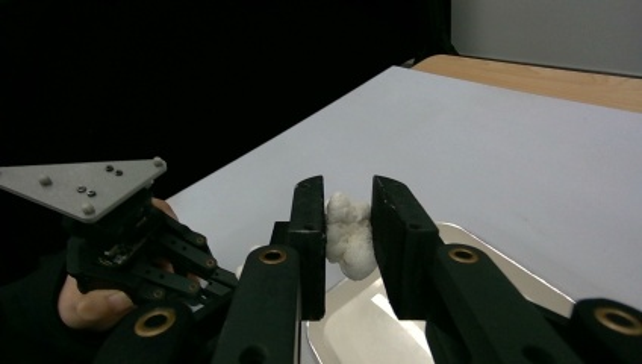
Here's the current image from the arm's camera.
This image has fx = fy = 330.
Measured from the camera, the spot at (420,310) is 0.08 meters away.
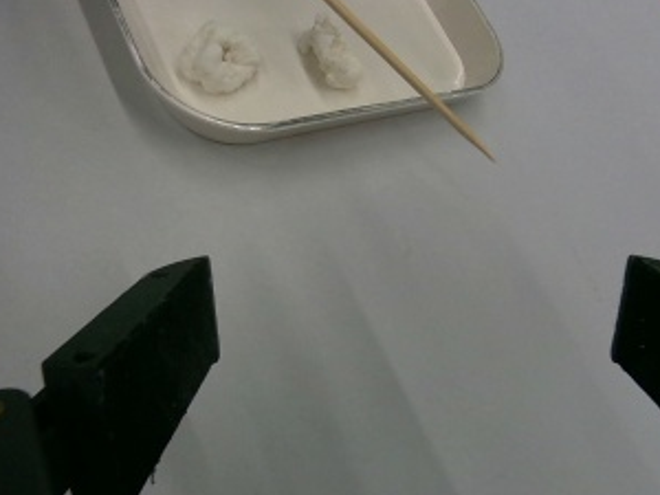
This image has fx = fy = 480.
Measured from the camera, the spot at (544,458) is 0.15 meters away.
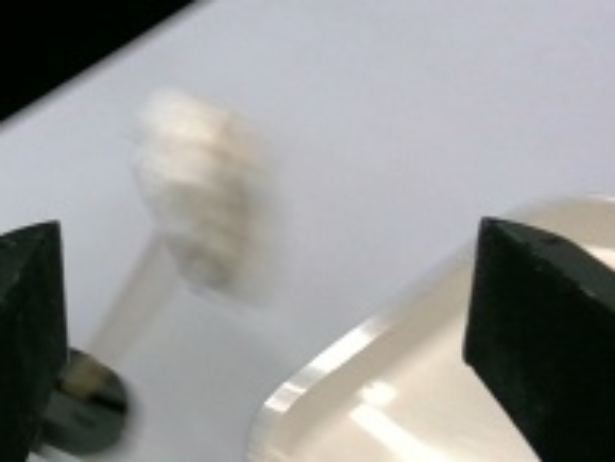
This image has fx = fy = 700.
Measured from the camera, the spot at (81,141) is 0.41 meters away.
